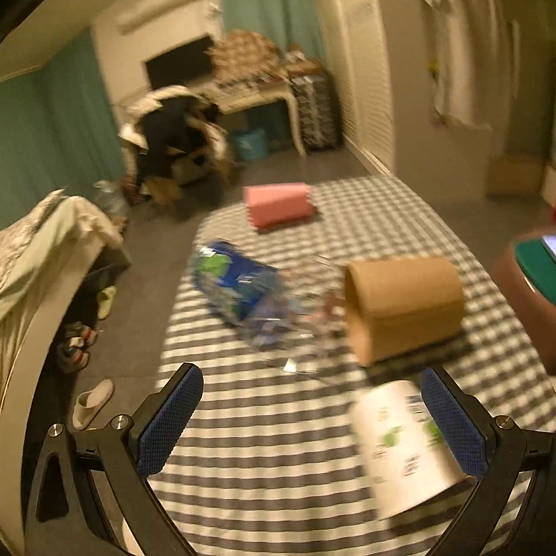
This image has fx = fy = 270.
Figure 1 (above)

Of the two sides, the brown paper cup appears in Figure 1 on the right.
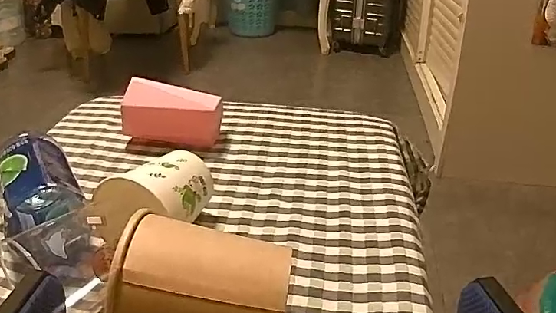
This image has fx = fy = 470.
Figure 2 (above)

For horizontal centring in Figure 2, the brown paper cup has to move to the right.
